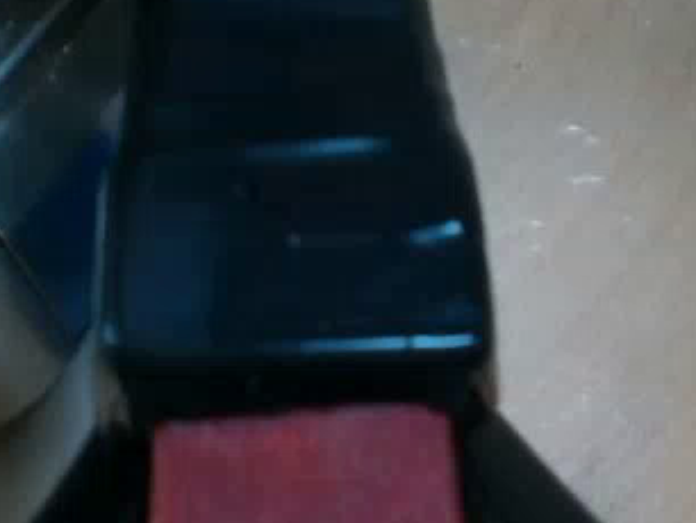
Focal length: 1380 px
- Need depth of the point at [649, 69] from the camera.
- ~28.7 cm
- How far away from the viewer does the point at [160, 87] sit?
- ~9.7 cm
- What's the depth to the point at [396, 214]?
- ~9.3 cm
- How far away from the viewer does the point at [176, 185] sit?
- ~9.2 cm
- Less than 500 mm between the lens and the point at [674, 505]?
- yes
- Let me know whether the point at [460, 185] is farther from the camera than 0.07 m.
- yes
